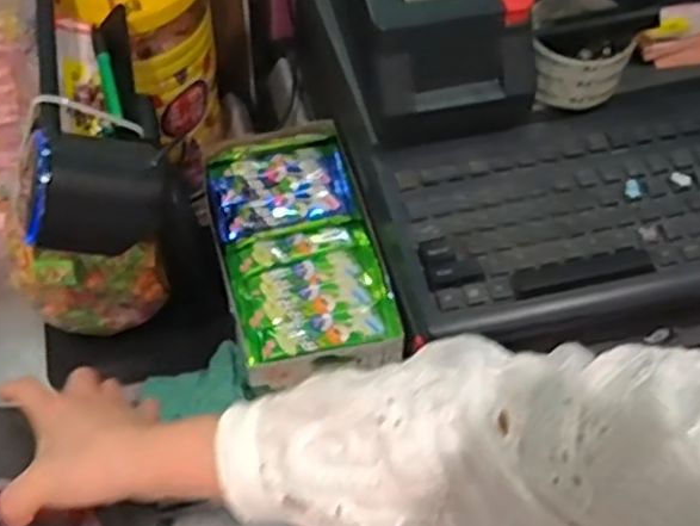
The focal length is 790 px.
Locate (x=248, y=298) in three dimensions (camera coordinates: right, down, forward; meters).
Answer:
(-0.082, 0.029, 0.626)

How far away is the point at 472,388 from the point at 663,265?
0.994 feet

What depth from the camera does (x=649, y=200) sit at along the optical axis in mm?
637

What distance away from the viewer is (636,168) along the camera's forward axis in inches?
25.73

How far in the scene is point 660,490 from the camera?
0.984 feet

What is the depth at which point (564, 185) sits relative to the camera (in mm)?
641

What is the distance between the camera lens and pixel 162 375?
2.236 ft

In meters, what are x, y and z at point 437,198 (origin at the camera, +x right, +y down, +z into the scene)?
(0.064, -0.049, 0.627)

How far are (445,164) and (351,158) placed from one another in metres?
0.104

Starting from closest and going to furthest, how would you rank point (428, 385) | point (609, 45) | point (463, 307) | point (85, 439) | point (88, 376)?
1. point (428, 385)
2. point (85, 439)
3. point (88, 376)
4. point (463, 307)
5. point (609, 45)

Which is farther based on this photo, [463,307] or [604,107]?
[604,107]

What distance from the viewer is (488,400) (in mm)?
361

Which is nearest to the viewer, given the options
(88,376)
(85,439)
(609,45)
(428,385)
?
(428,385)

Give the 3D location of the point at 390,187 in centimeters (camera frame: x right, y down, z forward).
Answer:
(2.9, -5.8, 63.3)

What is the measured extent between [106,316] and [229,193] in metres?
0.151

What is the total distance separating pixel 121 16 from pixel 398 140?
0.755 ft

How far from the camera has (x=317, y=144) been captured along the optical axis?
716 millimetres

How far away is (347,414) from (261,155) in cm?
37.5

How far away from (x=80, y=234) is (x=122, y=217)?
28 millimetres

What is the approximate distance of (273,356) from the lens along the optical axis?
0.598 m

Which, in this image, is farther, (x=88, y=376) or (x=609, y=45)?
(x=609, y=45)

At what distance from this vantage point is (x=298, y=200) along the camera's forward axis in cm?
68.2

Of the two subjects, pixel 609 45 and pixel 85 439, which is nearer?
pixel 85 439
